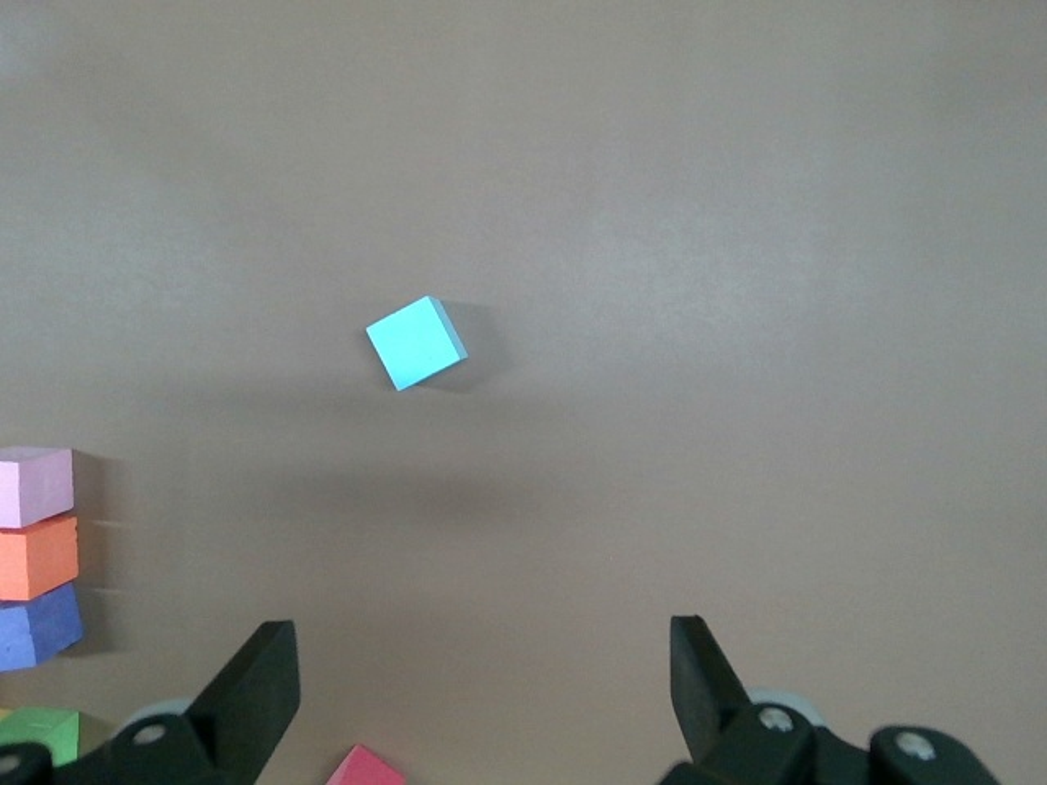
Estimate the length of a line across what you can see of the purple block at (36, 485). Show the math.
Physical span: about 6.7 cm
Edge pixels: (36, 448), (36, 522)
Span in the image = 522 - 448 = 74 px
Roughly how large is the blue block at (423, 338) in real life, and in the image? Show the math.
Physical span: about 6.5 cm
Edge pixels: (381, 360), (451, 324)
Span in the image = sqrt((451 - 381)^2 + (360 - 324)^2) = 79 px
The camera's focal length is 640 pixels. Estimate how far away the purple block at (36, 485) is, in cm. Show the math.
Depth = focal length * physical span / span in the image = 640 * 6.7 / 74 = 57.9 cm
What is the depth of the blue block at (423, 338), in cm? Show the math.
Depth = focal length * physical span / span in the image = 640 * 6.5 / 79 = 52.7 cm
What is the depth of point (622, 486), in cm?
58.6
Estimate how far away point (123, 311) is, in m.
0.593
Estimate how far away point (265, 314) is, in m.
0.587
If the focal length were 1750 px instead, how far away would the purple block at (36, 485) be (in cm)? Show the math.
Depth = focal length * physical span / span in the image = 1750 * 6.7 / 74 = 158.4 cm
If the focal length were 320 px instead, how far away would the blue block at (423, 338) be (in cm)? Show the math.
Depth = focal length * physical span / span in the image = 320 * 6.5 / 79 = 26.3 cm
